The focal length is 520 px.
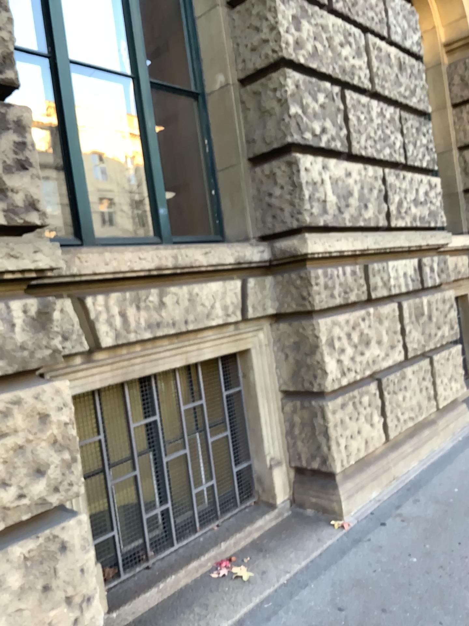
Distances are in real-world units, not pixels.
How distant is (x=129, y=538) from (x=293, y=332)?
153 cm

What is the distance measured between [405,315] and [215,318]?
1.75m

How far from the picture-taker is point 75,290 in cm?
234

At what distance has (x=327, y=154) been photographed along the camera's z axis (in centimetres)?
343

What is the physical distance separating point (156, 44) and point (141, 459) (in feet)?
11.0

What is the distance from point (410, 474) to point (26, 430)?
2.87m

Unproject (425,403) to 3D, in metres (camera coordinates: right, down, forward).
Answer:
(1.56, 0.79, 4.25)

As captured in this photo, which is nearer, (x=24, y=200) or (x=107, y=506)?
(x=24, y=200)

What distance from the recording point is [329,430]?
327cm

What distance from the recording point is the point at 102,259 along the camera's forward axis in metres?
2.34

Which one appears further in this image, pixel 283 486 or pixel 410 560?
pixel 283 486

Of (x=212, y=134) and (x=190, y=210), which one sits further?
(x=190, y=210)

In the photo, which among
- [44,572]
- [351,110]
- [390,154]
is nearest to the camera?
[44,572]

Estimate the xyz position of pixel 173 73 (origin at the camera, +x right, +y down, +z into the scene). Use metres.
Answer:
(-0.50, -1.95, 4.39)

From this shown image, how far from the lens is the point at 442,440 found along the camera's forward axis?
422 centimetres

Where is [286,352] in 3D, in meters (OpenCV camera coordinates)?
(0.34, 0.30, 3.39)

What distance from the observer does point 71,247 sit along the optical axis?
2201 mm

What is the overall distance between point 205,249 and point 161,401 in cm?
88

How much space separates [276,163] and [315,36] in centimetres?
95

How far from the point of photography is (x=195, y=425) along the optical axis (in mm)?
3096

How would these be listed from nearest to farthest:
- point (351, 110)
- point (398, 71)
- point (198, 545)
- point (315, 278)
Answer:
point (198, 545)
point (315, 278)
point (351, 110)
point (398, 71)

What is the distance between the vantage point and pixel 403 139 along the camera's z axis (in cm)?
436

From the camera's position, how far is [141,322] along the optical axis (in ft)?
8.61
